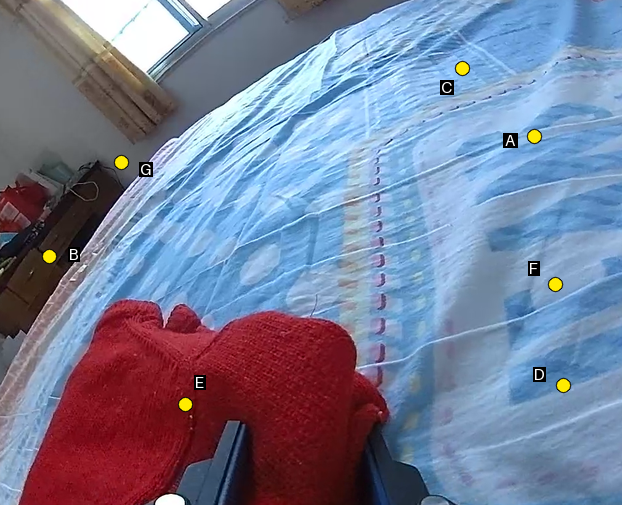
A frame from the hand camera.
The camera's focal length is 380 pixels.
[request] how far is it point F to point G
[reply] About 259.4 centimetres.
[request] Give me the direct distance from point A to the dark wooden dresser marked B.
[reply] About 217.6 centimetres.
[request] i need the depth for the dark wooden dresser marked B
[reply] About 171.5 centimetres.
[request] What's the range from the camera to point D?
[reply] About 8.4 centimetres.
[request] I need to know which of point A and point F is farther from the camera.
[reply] Point A.
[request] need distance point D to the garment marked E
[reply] About 12.6 centimetres.
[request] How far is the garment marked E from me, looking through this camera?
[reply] About 12.3 centimetres.
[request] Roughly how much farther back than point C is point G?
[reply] About 197.3 centimetres.
